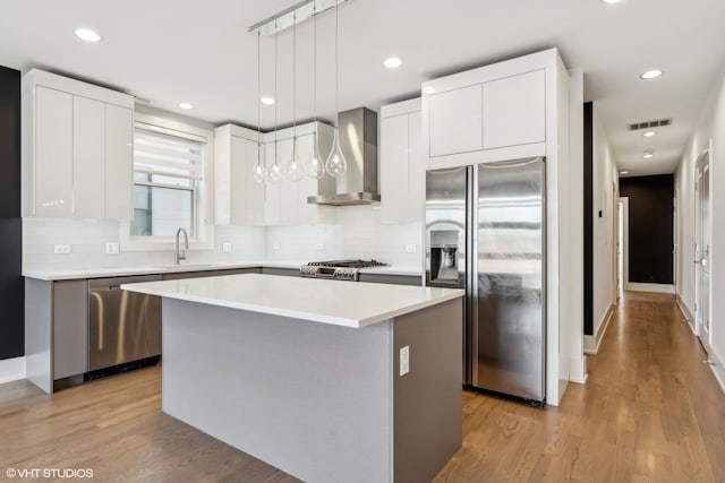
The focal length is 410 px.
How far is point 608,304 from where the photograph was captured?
6.06m

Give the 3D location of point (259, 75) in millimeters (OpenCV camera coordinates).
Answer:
(-888, -1443, 3588)

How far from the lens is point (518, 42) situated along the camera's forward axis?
2949mm

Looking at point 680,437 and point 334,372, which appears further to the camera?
point 680,437

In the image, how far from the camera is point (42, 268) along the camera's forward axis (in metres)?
3.63

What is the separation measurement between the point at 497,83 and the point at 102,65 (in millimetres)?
3153

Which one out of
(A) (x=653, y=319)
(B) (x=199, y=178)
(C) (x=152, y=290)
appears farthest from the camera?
(A) (x=653, y=319)

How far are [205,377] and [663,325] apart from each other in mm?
5965

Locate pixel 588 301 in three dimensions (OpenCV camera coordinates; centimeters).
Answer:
(225, 60, 412)

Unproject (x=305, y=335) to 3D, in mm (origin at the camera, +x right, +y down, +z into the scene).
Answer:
(-292, 480, 2111)

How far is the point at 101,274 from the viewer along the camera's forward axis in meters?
3.47

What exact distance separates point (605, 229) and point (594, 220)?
143cm

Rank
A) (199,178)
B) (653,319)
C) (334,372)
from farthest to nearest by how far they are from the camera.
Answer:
1. (653,319)
2. (199,178)
3. (334,372)

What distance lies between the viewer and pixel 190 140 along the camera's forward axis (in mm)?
4891

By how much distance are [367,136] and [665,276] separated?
8000mm

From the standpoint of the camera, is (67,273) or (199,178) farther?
(199,178)

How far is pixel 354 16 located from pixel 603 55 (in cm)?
195

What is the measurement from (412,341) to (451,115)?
7.01 ft

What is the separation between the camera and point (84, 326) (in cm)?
341

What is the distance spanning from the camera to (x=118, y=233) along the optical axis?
13.8 feet

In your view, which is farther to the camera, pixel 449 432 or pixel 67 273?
pixel 67 273

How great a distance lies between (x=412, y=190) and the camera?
4086 mm

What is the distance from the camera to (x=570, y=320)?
3.51 metres
